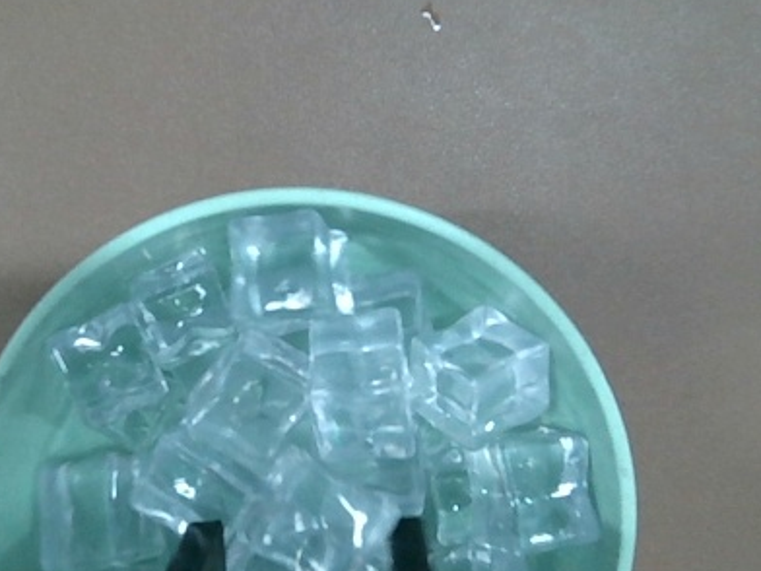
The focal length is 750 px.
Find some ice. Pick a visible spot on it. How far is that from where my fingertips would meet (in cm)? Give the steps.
Where the fingertips would meet: at (304, 562), depth ~ 16.4 cm
Ice: at (476, 371), depth ~ 16.1 cm
Ahead = object depth - fingertip depth = 16.1 - 16.4 = -0.3 cm
Right of the fingertips ~ 3.7 cm
Down from the fingertips ~ -4.2 cm
Straight-line distance = sqrt(ahead**2 + right**2 + down**2) = sqrt((-0.3)**2 + 3.7**2 + (-4.2)**2) = 5.6 cm
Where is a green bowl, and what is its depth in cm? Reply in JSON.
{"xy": [24, 426], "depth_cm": 15.5}
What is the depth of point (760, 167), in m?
0.194
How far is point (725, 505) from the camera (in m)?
0.205
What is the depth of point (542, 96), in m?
0.192
